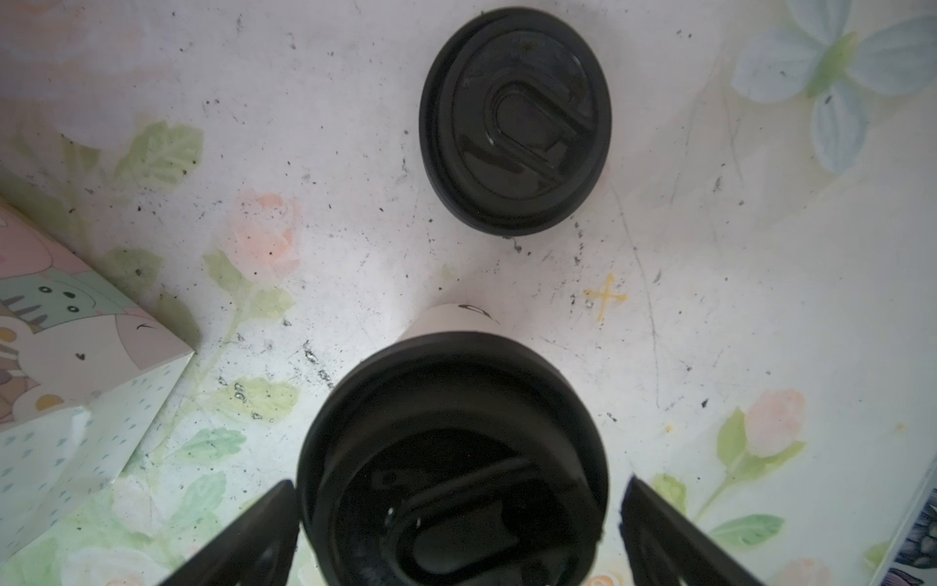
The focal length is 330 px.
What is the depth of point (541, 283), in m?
0.192
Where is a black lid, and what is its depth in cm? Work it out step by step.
Pixel: (515, 104)
Edge pixels: (419, 121), (610, 121)
Span in the image = 610 − 419 = 191 px
True span ≈ 8.1 cm
Depth = focal length × true span ÷ span in the image = 330 × 8.1 ÷ 191 = 14.0 cm
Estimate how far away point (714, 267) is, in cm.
19.1
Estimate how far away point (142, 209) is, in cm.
18.0
